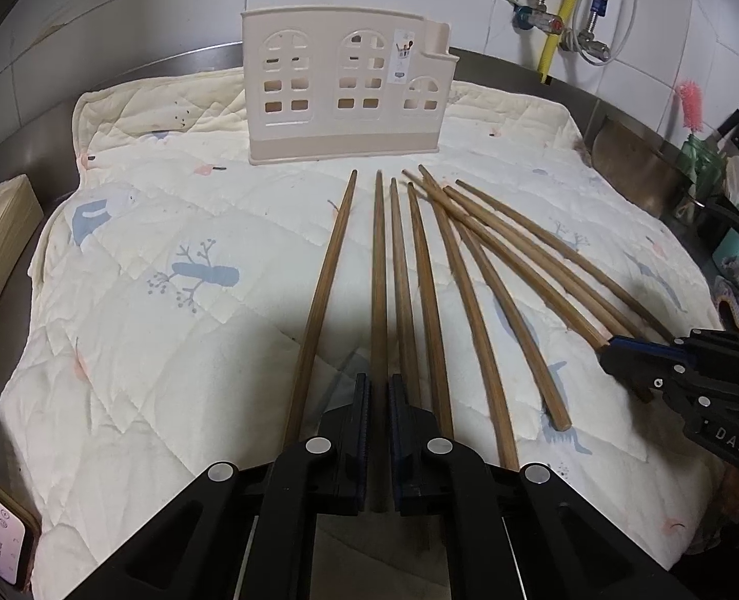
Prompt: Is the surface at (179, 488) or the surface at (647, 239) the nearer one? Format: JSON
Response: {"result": "surface at (179, 488)"}

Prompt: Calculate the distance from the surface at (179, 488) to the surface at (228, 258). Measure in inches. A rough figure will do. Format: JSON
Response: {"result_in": 5}

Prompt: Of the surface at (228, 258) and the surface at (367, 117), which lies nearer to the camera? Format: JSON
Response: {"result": "surface at (228, 258)"}

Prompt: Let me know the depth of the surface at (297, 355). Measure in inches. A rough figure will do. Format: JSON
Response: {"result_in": 5}

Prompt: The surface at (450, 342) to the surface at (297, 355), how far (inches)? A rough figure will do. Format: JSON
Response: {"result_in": 3}

